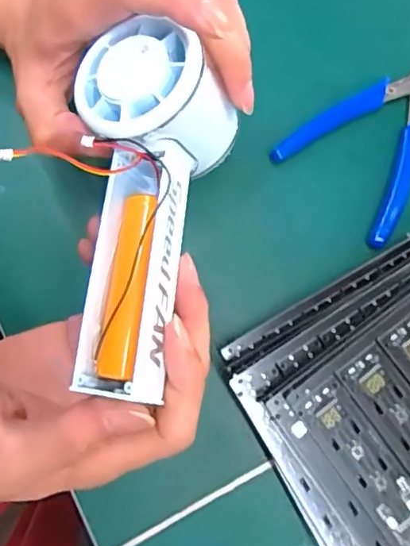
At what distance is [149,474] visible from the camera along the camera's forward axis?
327 mm

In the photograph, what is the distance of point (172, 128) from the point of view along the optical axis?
208mm

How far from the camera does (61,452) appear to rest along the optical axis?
0.684ft

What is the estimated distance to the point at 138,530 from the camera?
324 millimetres

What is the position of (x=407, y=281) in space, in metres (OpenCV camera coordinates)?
(0.100, 0.000, 0.296)

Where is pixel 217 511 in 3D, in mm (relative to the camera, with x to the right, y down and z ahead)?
(4, 123, 332)

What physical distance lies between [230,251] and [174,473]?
12.5 centimetres

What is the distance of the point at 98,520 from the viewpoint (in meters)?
0.323

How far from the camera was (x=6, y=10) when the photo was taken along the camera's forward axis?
0.254 meters

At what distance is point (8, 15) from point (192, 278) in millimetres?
167

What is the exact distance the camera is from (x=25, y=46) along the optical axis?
24.0 centimetres

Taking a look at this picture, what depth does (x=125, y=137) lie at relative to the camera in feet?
0.673

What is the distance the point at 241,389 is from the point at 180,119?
0.463 feet

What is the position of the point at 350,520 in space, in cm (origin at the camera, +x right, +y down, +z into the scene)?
(6.1, 10.3, 27.8)

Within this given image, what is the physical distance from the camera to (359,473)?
0.886 ft
